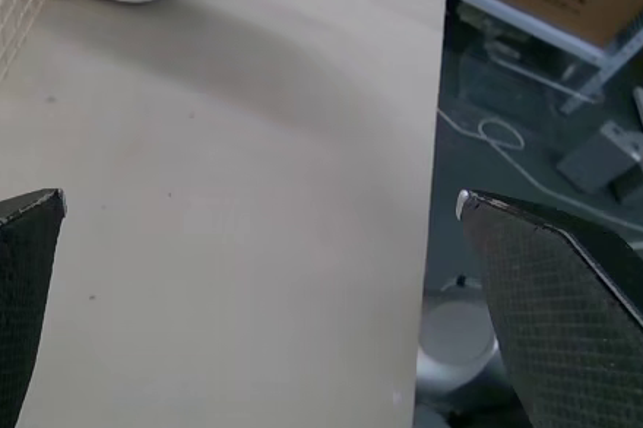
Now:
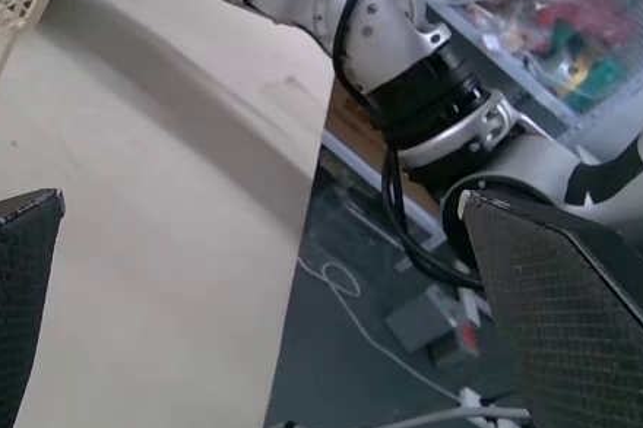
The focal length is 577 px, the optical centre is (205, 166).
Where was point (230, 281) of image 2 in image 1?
[374, 186]
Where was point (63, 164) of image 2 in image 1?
[226, 123]
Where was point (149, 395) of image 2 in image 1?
[327, 282]
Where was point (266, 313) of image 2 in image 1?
[409, 205]
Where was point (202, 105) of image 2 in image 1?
[324, 35]
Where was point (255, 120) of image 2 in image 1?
[373, 33]
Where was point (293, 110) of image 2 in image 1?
[409, 10]
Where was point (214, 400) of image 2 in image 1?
[376, 279]
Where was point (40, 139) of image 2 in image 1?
[204, 108]
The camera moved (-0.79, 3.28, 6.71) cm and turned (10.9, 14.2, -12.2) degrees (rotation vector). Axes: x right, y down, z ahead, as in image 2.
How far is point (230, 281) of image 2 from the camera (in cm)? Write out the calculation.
In image 1: (374, 186)
Lens distortion: small
Without the rotation = (374, 186) rotated by (-10.9, -14.2, 12.2) degrees = (210, 315)
Disparity in y = 315 - 281 = 34 px
Pixels from centre = 315 - 166 = 149 px
Depth = (focal length × move down - pixels from centre × move ahead) / disparity = (577 × 3.28 - 149 × 6.71) / 34 = (1892.56 - 999.79) / 34 = 892.77 / 34 = 26.3 cm
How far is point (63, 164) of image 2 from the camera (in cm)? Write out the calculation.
In image 1: (226, 123)
Lens distortion: small
Without the rotation = (226, 123) rotated by (-10.9, -14.2, 12.2) degrees = (79, 223)
Disparity in y = 223 - 164 = 59 px
Pixels from centre = 223 - 166 = 57 px
Depth = (focal length × move down - pixels from centre × move ahead) / disparity = (577 × 3.28 - 57 × 6.71) / 59 = (1892.56 - 382.47) / 59 = 1510.09 / 59 = 25.6 cm
